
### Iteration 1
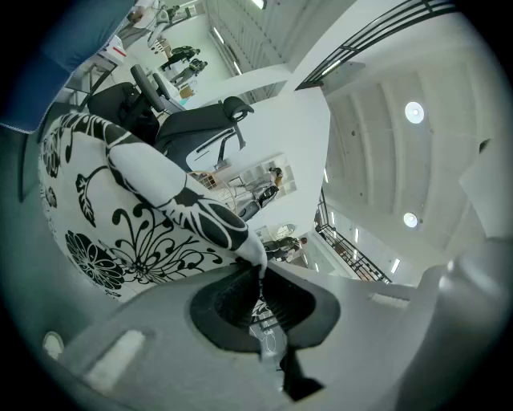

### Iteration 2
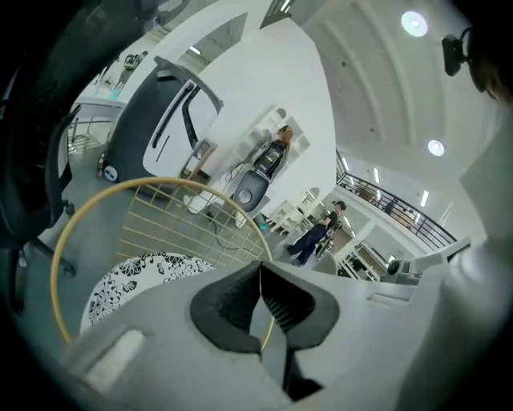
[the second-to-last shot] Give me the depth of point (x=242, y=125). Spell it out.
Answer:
Two hundred thirty-five centimetres.
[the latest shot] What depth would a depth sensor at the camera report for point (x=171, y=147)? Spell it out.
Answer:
Seventy-six centimetres.
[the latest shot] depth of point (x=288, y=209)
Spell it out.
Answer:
Two hundred fifty-six centimetres.
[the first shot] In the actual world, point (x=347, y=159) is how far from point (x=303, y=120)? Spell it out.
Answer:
Four hundred seventeen centimetres.
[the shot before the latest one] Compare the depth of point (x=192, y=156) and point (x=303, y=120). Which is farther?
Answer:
Point (x=303, y=120).
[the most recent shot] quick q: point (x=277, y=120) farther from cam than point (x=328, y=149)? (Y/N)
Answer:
N.
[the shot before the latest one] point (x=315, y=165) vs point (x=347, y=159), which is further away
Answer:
Point (x=347, y=159).
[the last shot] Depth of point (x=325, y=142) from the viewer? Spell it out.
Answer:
Two hundred twenty-three centimetres.
